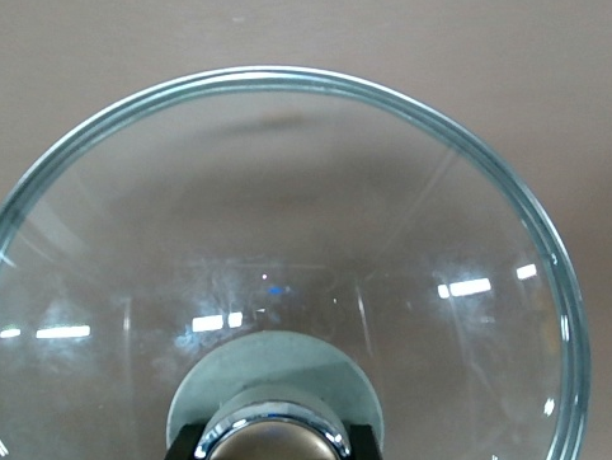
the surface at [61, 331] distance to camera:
0.20 m
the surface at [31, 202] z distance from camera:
0.17 m
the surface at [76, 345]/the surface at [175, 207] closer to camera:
the surface at [76, 345]
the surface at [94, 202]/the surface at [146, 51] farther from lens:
the surface at [146, 51]
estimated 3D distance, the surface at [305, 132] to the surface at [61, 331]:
0.15 m
